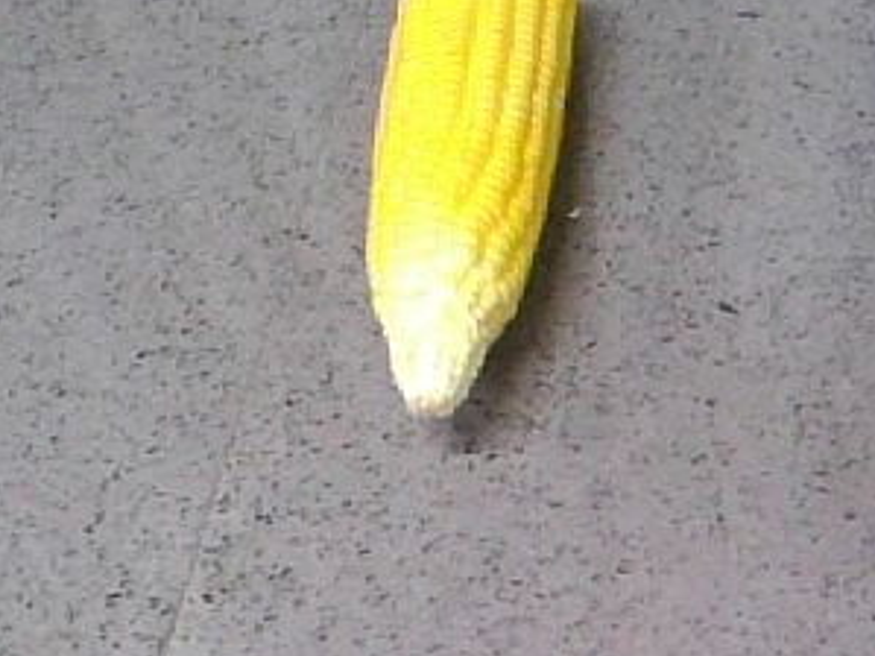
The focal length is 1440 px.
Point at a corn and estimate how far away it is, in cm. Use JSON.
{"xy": [472, 147], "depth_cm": 36.3}
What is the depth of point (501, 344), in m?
0.379
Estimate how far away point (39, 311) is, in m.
0.393
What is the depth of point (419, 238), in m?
0.348
